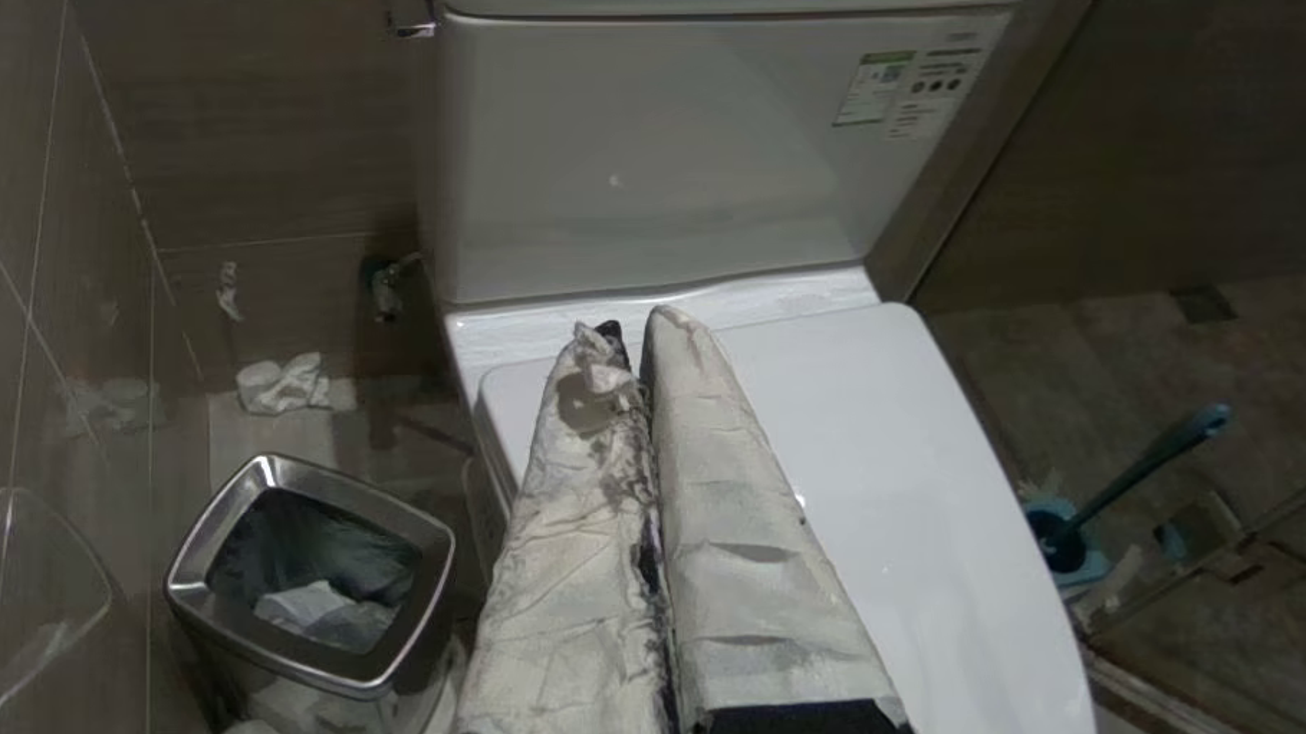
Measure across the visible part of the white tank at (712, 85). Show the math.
Actual span ≈ 42.7 cm
Endpoints: (422, 87), (971, 85)
Span in pixels = √((971 - 422)² + (87 - 85)²) = 549 px
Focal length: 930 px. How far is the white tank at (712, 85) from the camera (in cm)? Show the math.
Depth = focal length × actual span / span in pixels = 930 × 42.7 / 549 = 72.3 cm
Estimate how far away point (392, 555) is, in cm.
89.7
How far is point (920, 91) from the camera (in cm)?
71.8
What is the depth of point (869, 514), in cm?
71.2
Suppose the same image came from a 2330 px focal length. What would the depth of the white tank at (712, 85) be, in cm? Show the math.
Depth = focal length × actual span / span in pixels = 2330 × 42.7 / 549 = 181.2 cm
